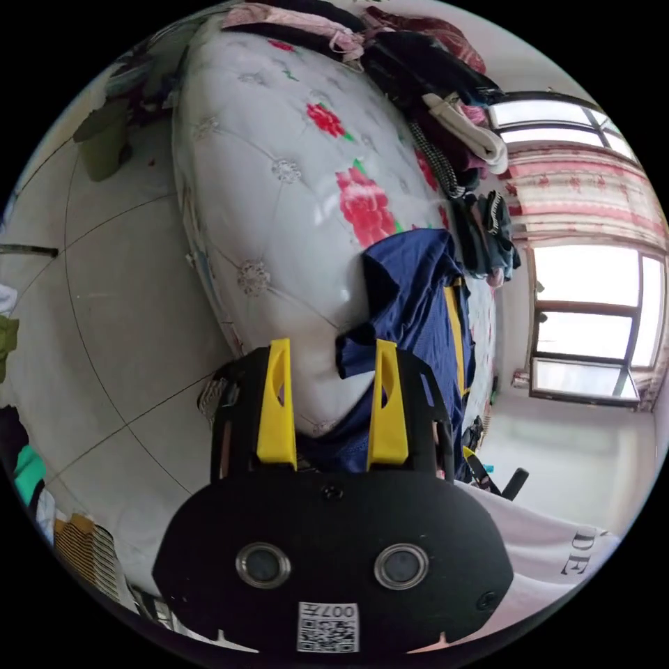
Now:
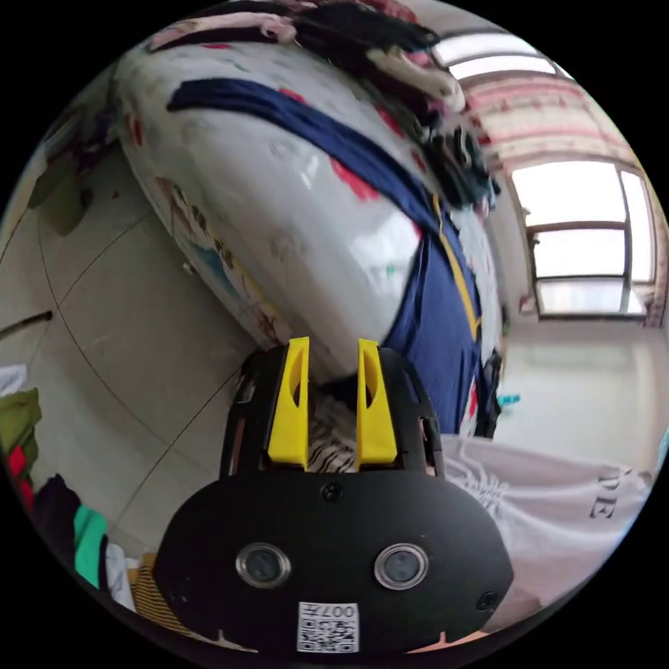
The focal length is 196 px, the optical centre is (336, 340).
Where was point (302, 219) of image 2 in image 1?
[298, 242]
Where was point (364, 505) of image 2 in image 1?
on the gripper
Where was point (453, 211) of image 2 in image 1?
[466, 275]
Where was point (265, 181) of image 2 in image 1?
[271, 192]
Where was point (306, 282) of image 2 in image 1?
[282, 311]
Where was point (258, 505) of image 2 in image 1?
on the gripper
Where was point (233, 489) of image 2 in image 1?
on the gripper
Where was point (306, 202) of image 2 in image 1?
[308, 225]
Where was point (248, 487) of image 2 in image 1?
on the gripper
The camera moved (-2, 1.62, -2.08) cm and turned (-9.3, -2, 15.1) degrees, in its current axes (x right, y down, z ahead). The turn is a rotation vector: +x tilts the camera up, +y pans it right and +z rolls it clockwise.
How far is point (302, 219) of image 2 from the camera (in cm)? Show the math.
Same point in image 1: (298, 242)
Lens distortion: too large to triangulate
Depth ≈ 16.4 cm
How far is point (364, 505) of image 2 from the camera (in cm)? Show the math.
Same point in image 1: it moves with the camera, so can't triangulate
Depth ≈ 4.2 cm
